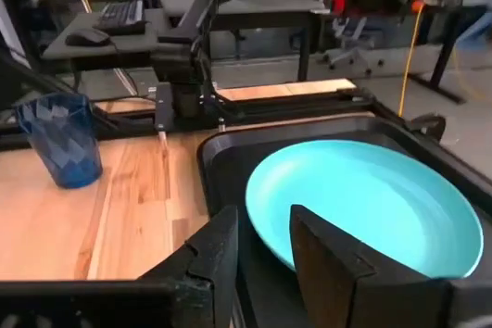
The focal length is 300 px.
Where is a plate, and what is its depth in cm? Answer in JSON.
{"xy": [363, 207], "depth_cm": 38.1}
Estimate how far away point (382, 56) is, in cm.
380.6
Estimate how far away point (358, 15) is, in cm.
212.6
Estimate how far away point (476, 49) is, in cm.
414.9
